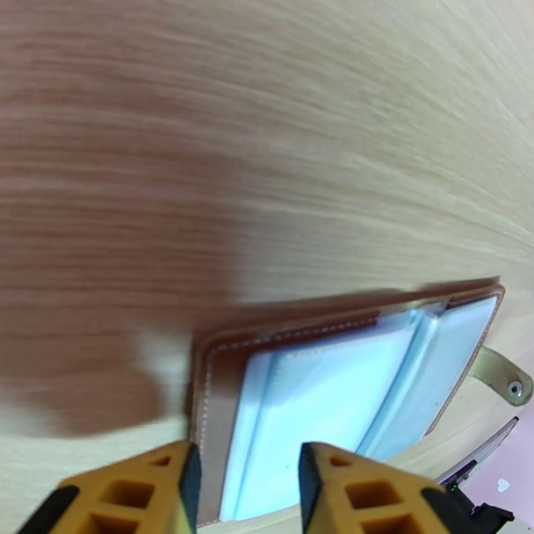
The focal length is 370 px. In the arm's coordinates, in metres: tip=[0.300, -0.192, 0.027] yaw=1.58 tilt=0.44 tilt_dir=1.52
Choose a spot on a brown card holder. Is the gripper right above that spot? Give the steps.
Brown card holder: at (221, 355)
Going straight down, the gripper lands at: (231, 421)
Offset right in the picture ≈ -0.001 m
Offset up in the picture ≈ 0.025 m
Picture right, in the arm's axes = (cos(yaw), sin(yaw)) = (cos(1.58), sin(1.58)) = (-0.009, 1.000)
Picture up, in the arm's axes = (-sin(yaw), cos(yaw)) = (-1.000, -0.009)
Move = offset right · picture right + offset up · picture up = -0.001 · (-0.009, 1.000) + 0.025 · (-1.000, -0.009) = (-0.025, -0.001) m
Goal = tip + move = (0.300, -0.192) + (-0.025, -0.001) = (0.275, -0.193) m
Length of the move = √((-0.025)² + (-0.001)²) = 0.025 m
Lined up (within 0.02 m)? 0.025 ≥ 0.02, so no
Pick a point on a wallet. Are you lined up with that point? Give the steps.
Wallet: at (360, 378)
Going straight down, the gripper lands at: (231, 421)
Offset right in the picture ≈ 0.046 m
Offset up in the picture ≈ 0.000 m
Picture right, in the arm's axes = (cos(yaw), sin(yaw)) = (cos(1.58), sin(1.58)) = (-0.009, 1.000)
Picture up, in the arm's axes = (-sin(yaw), cos(yaw)) = (-1.000, -0.009)
Move = offset right · picture right + offset up · picture up = 0.046 · (-0.009, 1.000) + 0.000 · (-1.000, -0.009) = (0.000, 0.046) m
Goal = tip + move = (0.300, -0.192) + (0.000, 0.046) = (0.300, -0.146) m
Length of the move = √(0.000² + 0.046²) = 0.046 m
Lined up (within 0.02 m)? 0.046 ≥ 0.02, so no
